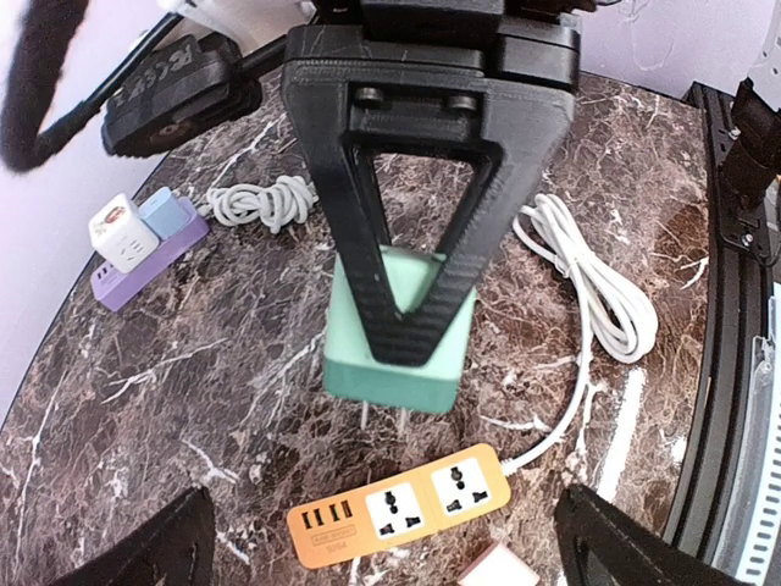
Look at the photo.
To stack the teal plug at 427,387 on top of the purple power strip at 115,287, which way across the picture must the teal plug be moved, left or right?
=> left
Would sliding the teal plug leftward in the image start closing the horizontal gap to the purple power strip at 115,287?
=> yes
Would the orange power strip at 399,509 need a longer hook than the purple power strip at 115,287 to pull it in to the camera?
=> no
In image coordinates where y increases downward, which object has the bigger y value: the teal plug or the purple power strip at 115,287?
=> the teal plug
